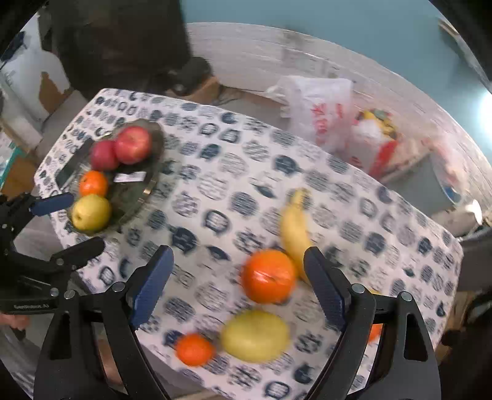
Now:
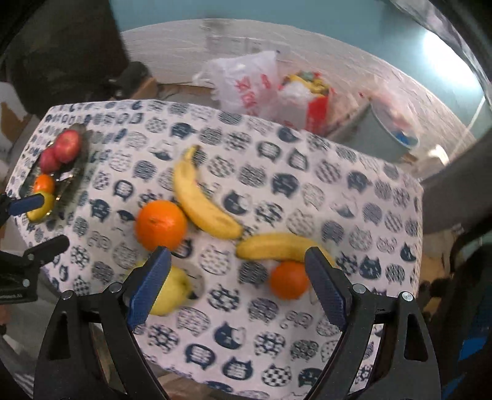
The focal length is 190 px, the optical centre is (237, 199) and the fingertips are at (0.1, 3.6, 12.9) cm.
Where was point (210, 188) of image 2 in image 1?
[313, 238]
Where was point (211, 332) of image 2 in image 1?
[291, 371]
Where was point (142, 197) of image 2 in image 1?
[240, 235]
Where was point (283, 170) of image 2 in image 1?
[376, 230]
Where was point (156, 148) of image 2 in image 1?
[257, 180]
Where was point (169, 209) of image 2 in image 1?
[282, 260]
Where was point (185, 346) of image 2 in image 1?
[265, 383]
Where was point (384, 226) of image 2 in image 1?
[431, 285]
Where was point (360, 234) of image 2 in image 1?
[414, 291]
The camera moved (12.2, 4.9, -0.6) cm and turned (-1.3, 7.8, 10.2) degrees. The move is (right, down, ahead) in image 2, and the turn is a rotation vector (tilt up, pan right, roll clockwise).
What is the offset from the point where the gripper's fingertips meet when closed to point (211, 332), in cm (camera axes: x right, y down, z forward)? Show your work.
In image 1: (291, 371)
Lens distortion: too large to triangulate
Depth by eye ≈ 19.3 cm
Right of the camera ≈ -3.3 cm
Down from the camera ≈ 16.6 cm
Offset = (right, down, depth) - fingertips = (-3.3, 16.6, 19.3) - (0.1, 3.6, 12.9) = (-3.4, 13.0, 6.4) cm
Between the fingers? no
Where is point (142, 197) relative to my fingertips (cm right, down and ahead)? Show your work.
In image 1: (240, 235)
Lens distortion: too large to triangulate
Depth by eye ≈ 26.4 cm
Right of the camera ≈ -14.5 cm
Down from the camera ≈ -0.3 cm
Offset = (right, down, depth) - fingertips = (-14.5, -0.3, 26.4) - (0.1, 3.6, 12.9) = (-14.6, -3.9, 13.5) cm
Between the fingers? no
